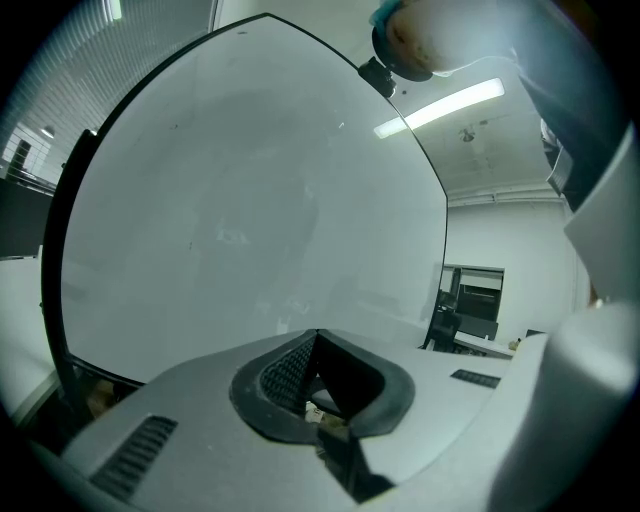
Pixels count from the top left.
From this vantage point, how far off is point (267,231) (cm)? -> Roughly 19 cm.
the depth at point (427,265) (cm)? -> 48 cm or so.
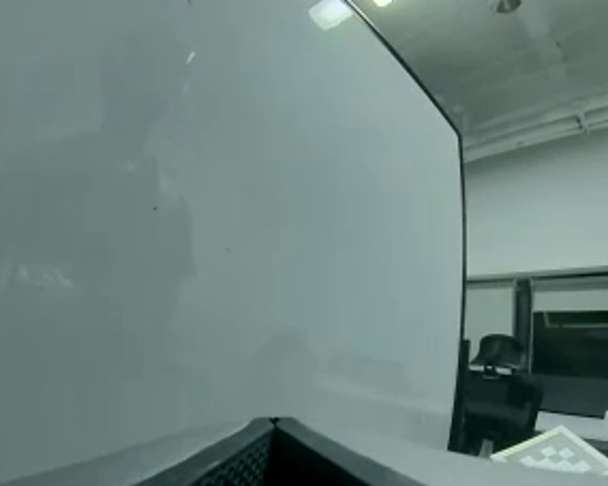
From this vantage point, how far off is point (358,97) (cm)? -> Roughly 45 cm.
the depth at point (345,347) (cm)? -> 37 cm or so.
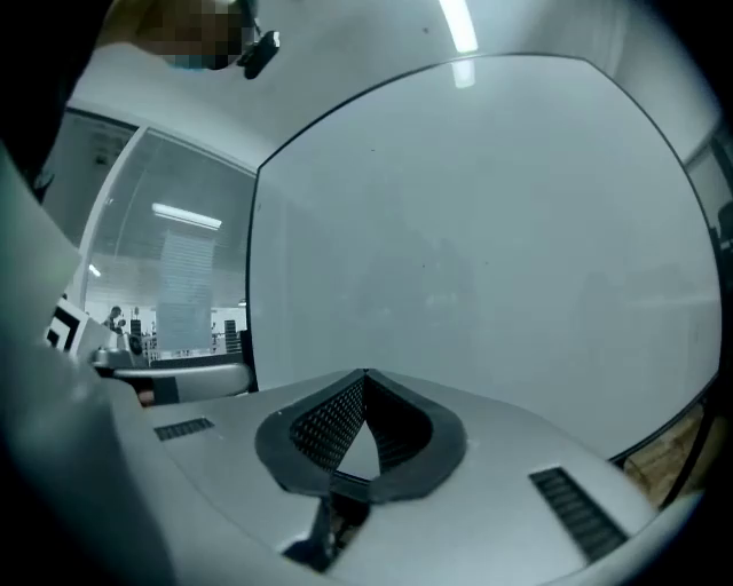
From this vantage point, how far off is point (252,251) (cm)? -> Roughly 40 cm.
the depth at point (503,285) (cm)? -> 16 cm or so.
